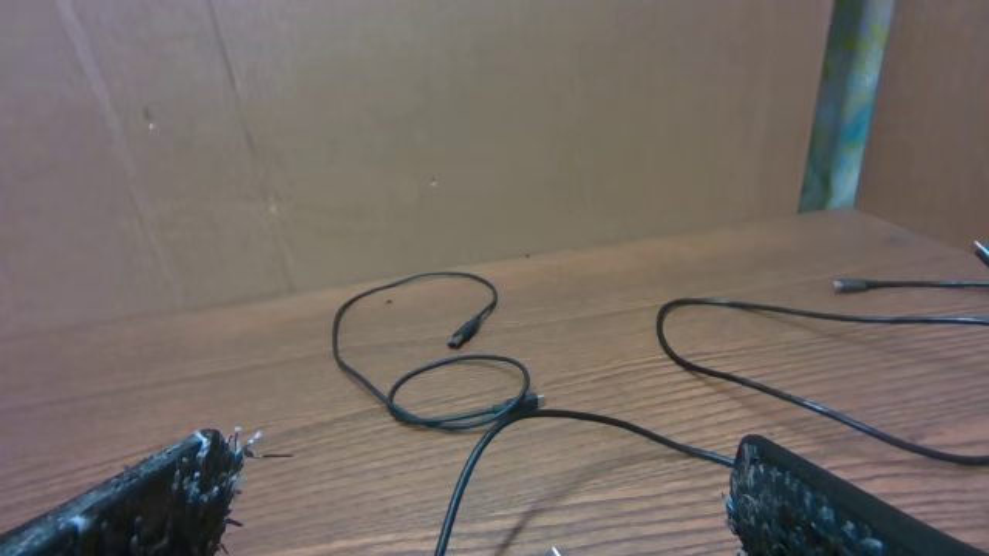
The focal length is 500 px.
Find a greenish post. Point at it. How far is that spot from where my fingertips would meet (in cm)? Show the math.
Where the fingertips would meet: pixel (488, 459), depth ≈ 9.5 cm
Greenish post: pixel (849, 99), depth ≈ 61.1 cm
Ahead = object depth - fingertip depth = 61.1 - 9.5 = 51.6 cm
Right of the fingertips ≈ 44.2 cm
Down from the fingertips ≈ -25.1 cm
Distance = sqrt(ahead^2 + right^2 + down^2) = sqrt(51.6^2 + 44.2^2 + (-25.1)^2) = 72.4 cm
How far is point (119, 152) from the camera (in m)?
0.55
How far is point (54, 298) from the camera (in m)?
0.60
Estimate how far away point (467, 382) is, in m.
0.42
